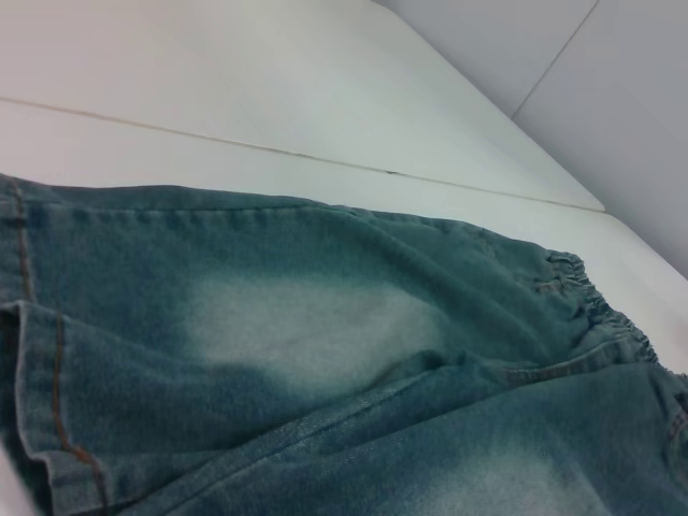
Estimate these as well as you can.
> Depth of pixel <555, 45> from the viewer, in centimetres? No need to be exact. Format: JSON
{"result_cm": 102}
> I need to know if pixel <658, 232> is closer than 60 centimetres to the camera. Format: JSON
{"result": false}
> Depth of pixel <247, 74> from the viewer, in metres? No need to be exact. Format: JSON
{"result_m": 0.60}
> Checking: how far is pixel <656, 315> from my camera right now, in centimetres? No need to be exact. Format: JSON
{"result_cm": 68}
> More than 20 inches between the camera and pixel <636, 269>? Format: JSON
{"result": true}
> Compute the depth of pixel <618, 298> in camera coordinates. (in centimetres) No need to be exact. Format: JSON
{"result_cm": 66}
